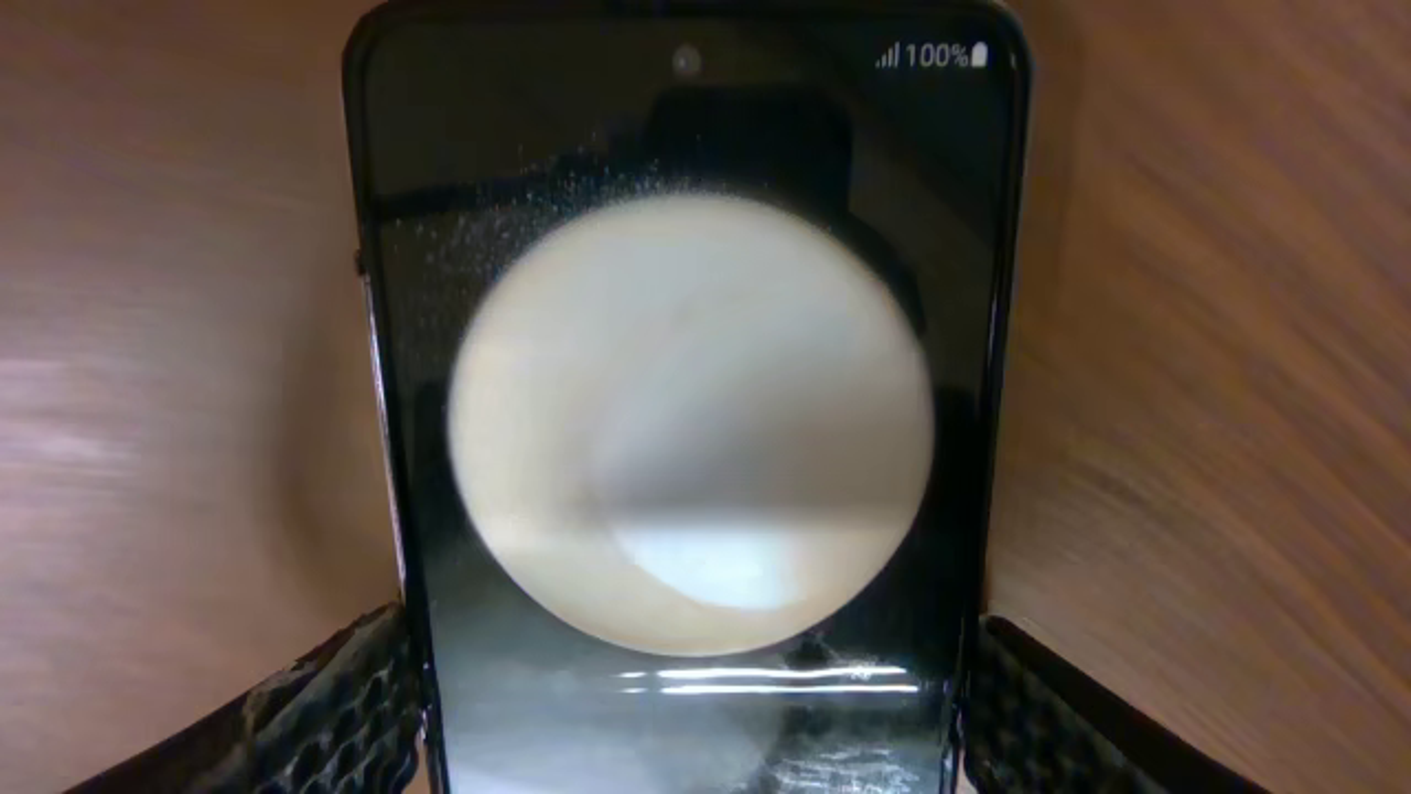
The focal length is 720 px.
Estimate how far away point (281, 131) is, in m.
0.085
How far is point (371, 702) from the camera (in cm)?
7.8
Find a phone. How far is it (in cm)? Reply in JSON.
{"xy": [830, 113], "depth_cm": 7.2}
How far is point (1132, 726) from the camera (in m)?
0.066
